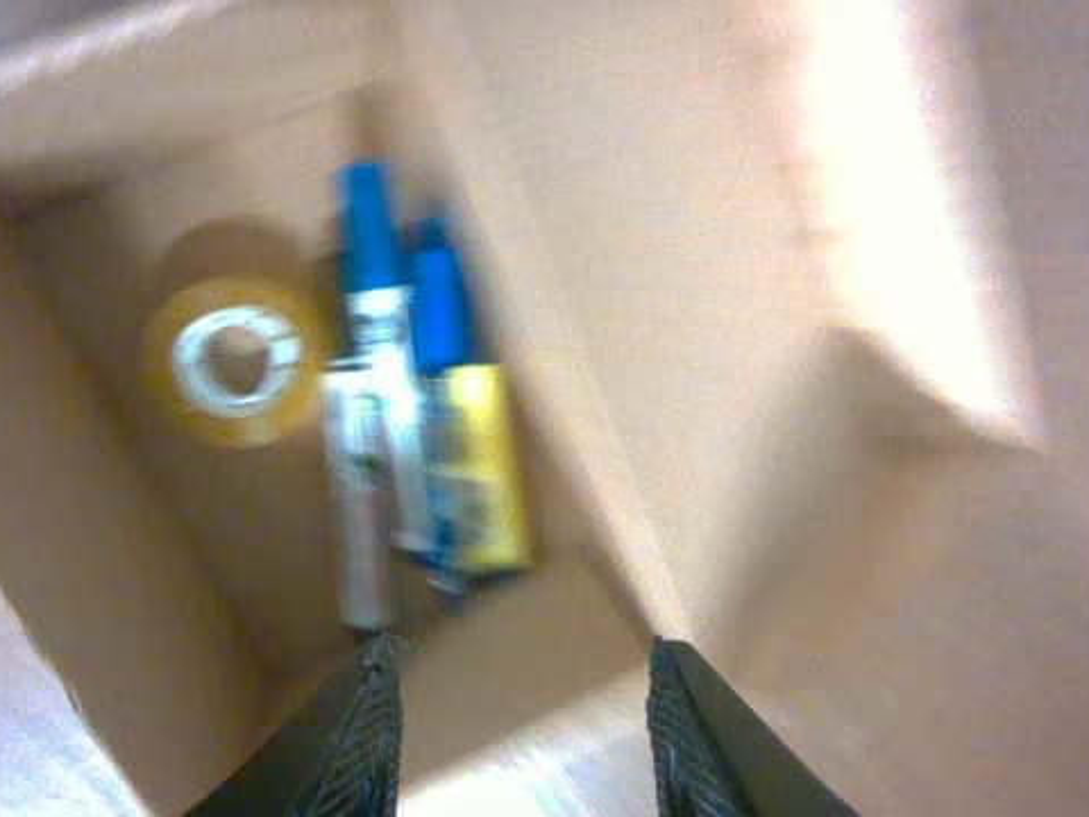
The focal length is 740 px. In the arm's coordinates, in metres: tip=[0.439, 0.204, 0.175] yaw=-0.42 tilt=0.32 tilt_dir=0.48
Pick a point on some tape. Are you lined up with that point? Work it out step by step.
Tape: at (234, 316)
Going straight down, the gripper lands at: (435, 422)
Error right in the image ≈ -0.065 m
Error up in the image ≈ 0.036 m
Image right, in the arm's axes = (cos(yaw), sin(yaw)) = (cos(-0.42), sin(-0.42)) = (0.913, -0.408)
Image up, in the arm's axes = (-sin(yaw), cos(yaw)) = (0.408, 0.913)
Move = error right * image right + error up * image up = -0.065 * (0.913, -0.408) + 0.036 * (0.408, 0.913) = (-0.045, 0.059) m
Goal = tip + move = (0.439, 0.204) + (-0.045, 0.059) = (0.394, 0.263) m
Length of the move = sqrt((-0.045)^2 + 0.059^2) = 0.074 m
Lined up (within 0.02 m)? 0.074 >= 0.02, so no
